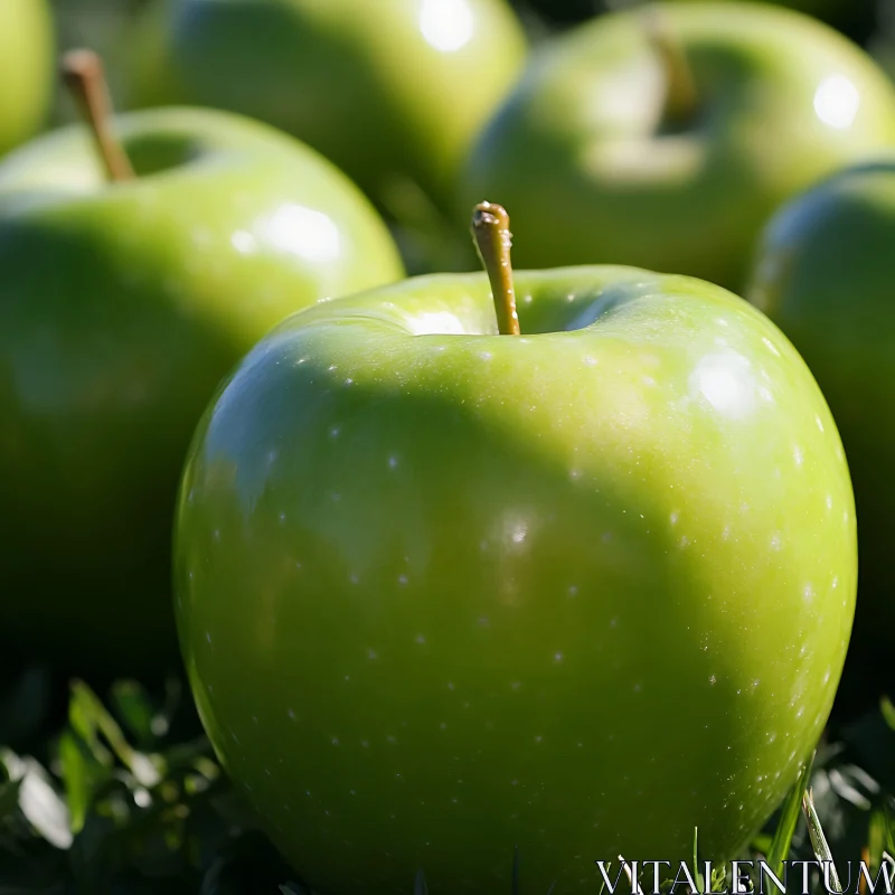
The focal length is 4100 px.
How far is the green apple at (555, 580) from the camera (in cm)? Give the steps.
Edges: (173, 580), (856, 580)
Actual size ≈ 8.7 cm
Size in pixels = 856 − 173 = 683 px
Distance from the camera = focal length × actual size / size in pixels = 4100 × 8.7 / 683 = 52.2 cm
